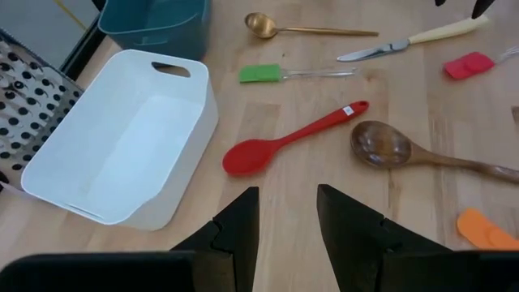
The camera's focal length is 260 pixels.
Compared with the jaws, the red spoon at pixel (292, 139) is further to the right in the image.
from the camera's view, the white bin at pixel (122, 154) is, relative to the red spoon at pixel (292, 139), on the left.
